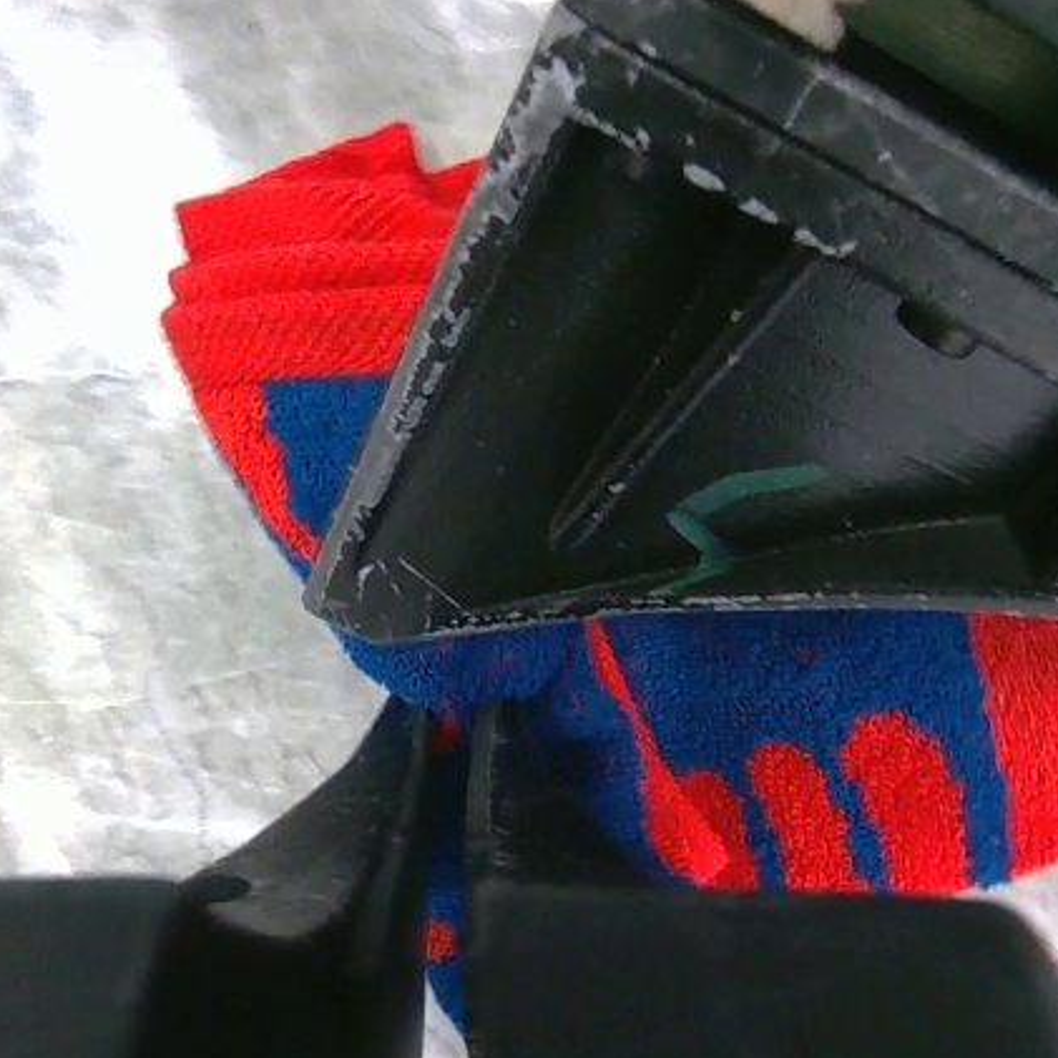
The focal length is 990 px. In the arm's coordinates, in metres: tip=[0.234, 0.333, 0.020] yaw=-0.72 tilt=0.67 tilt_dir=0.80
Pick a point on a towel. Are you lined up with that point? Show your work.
Towel: pixel (833, 752)
Going straight down, the gripper lands at: (458, 688)
Gap right in the image ≈ 0.057 m
Gap up in the image ≈ -0.007 m
Image right, in the arm's axes = (cos(yaw), sin(yaw)) = (cos(-0.72), sin(-0.72)) = (0.752, -0.659)
Image up, in the arm's axes = (-sin(yaw), cos(yaw)) = (0.659, 0.752)
Move = gap right × image right + gap up × image up = 0.057 × (0.752, -0.659) + (-0.007) × (0.659, 0.752) = (0.038, -0.043) m
New position = tip + move = (0.234, 0.333) + (0.038, -0.043) = (0.272, 0.290) m
Length of the move = √(0.038² + (-0.043)²) = 0.057 m
Lined up (within 0.02 m)? 0.057 ≥ 0.02, so no
